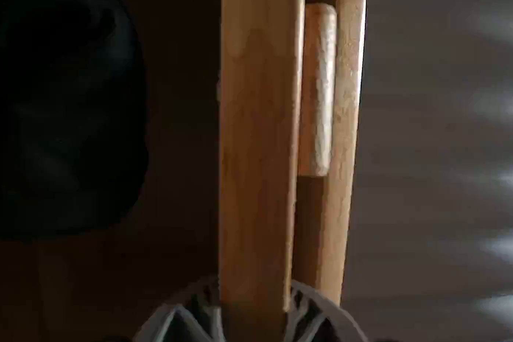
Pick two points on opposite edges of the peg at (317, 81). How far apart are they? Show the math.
True size ≈ 6.0 cm
Opposite edges: (313, 177), (321, 3)
Size in pixels = √((321 − 313)² + (177 − 3)²) = 174 px
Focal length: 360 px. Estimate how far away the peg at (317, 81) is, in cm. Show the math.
Depth = focal length × true size / size in pixels = 360 × 6.0 / 174 = 12.4 cm
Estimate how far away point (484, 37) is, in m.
1.024
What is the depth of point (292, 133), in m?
0.093
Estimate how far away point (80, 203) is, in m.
0.168
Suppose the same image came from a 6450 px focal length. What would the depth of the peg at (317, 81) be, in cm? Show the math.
Depth = focal length × true size / size in pixels = 6450 × 6.0 / 174 = 222.4 cm
